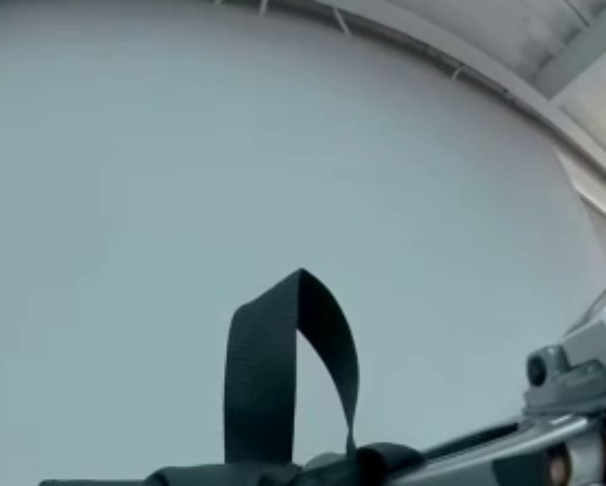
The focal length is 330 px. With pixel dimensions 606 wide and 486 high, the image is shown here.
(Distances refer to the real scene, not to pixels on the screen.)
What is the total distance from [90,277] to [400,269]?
74.8cm

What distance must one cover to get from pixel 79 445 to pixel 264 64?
4.131 feet

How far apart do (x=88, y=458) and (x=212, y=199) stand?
0.609 meters

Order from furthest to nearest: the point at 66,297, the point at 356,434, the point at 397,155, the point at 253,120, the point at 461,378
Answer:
1. the point at 397,155
2. the point at 253,120
3. the point at 461,378
4. the point at 356,434
5. the point at 66,297

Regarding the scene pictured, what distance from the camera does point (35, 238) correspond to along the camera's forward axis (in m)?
0.542

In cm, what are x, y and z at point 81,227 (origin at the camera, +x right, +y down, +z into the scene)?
(-44.5, -5.7, 59.7)

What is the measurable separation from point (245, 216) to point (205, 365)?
1.185 feet

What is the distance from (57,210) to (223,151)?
0.432 m

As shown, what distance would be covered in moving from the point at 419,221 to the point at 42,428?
109.3 centimetres

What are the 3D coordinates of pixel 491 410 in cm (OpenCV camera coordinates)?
(55.0, 42.0, 82.0)

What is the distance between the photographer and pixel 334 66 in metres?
1.351

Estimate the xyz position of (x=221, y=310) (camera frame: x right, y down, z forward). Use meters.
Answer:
(-0.159, 0.130, 0.631)

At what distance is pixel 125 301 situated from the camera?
556 mm

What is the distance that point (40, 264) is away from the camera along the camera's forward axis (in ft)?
1.702

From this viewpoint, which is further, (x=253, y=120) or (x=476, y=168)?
(x=476, y=168)

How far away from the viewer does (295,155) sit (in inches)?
37.75

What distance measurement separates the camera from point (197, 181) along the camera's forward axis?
776mm

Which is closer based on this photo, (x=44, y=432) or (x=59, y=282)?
(x=44, y=432)

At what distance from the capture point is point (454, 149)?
1.413 meters

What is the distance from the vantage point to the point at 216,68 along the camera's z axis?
1.058 m

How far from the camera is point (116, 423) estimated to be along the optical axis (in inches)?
17.07

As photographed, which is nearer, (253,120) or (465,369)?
(465,369)

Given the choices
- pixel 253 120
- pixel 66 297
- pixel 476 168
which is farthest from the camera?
pixel 476 168
